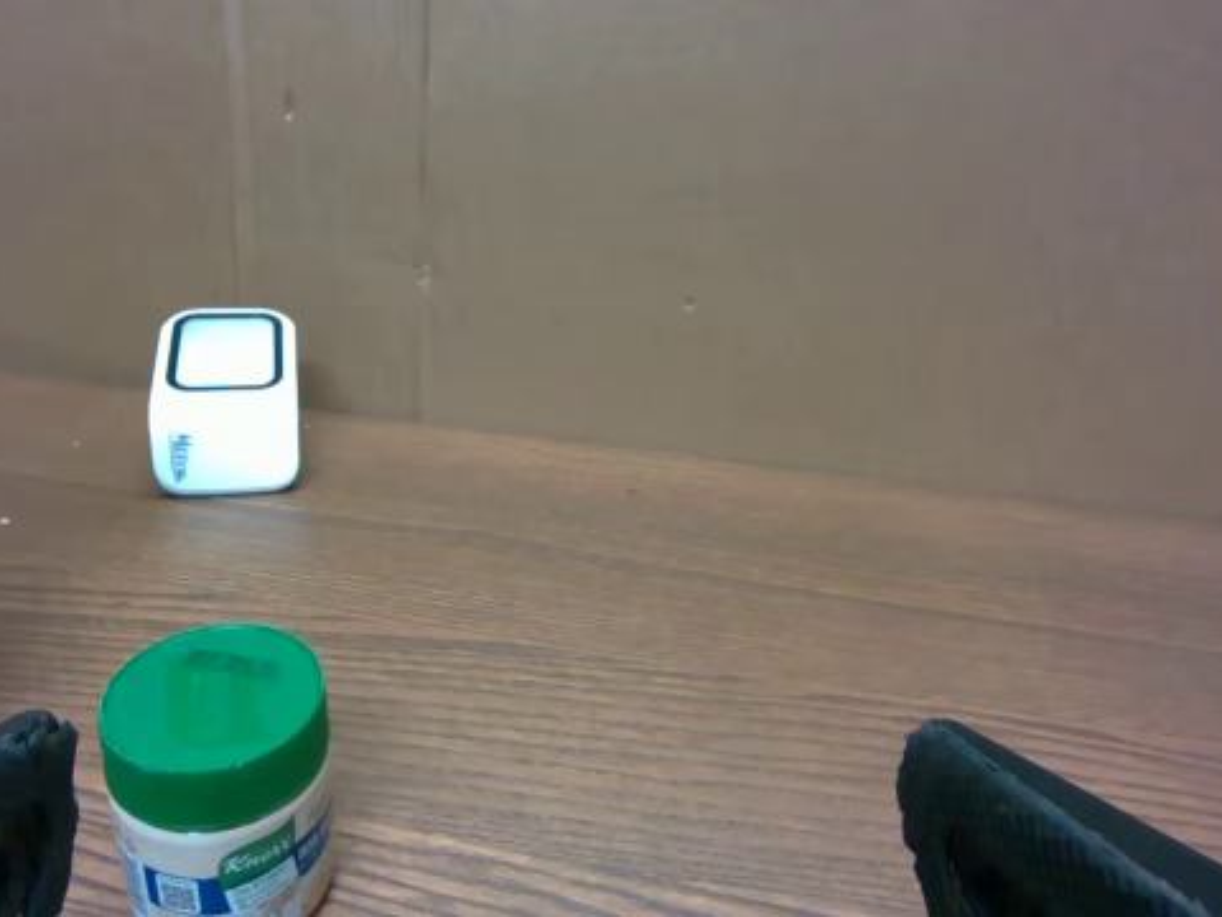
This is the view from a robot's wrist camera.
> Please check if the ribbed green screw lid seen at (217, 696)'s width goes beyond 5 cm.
yes
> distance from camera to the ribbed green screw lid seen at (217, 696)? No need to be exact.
About 25 cm.
